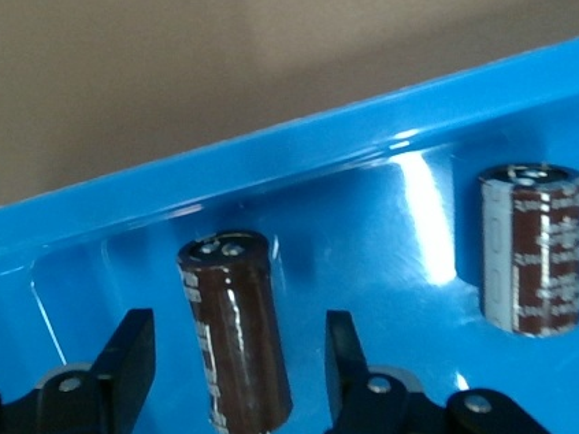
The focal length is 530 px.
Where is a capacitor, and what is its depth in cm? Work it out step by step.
Location: (226, 266)
Edges: (199, 341), (277, 329)
Apparent span = √((277 - 199)² + (341 - 329)²) = 79 px
Real span ≈ 2.4 cm
Depth = focal length × real span / apparent span = 530 × 2.4 / 79 = 16.1 cm
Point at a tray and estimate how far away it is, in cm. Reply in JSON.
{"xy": [363, 188], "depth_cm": 17.8}
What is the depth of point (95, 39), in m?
0.17
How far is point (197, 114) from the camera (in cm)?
17.9
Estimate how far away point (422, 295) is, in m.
0.19
